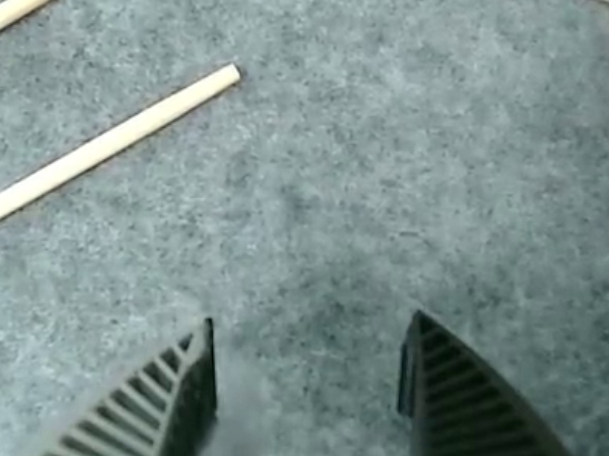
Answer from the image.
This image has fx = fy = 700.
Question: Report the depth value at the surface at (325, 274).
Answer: 0.161 metres, roughly.

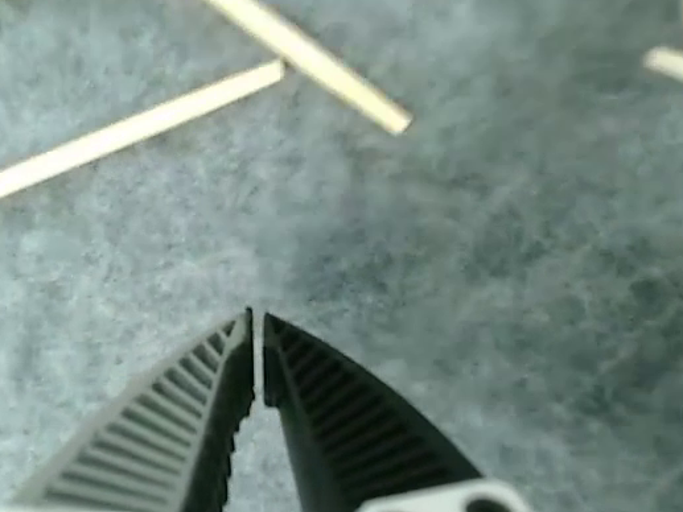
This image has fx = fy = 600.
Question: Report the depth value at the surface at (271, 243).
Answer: 0.167 metres, roughly.

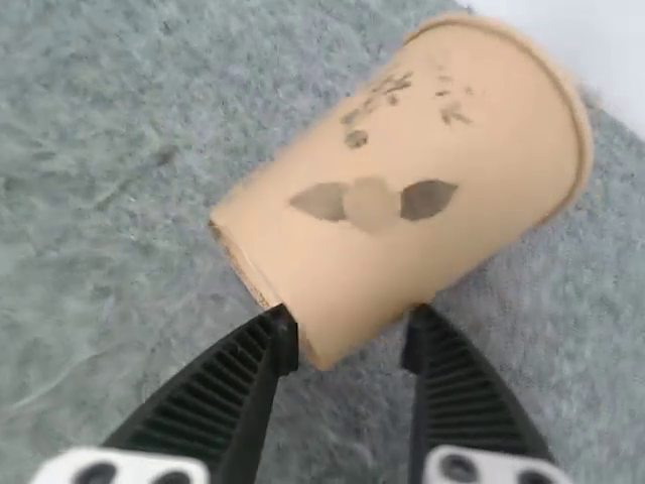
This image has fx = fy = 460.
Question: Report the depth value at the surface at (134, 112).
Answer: 0.176 metres, roughly.

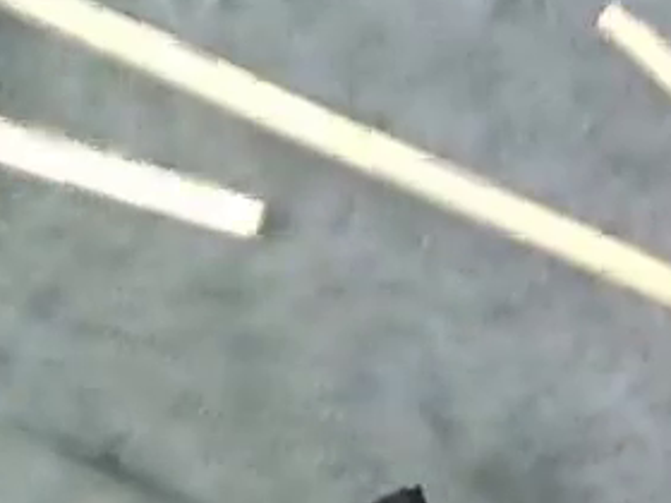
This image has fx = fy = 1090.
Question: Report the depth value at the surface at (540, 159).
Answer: 0.171 metres, roughly.

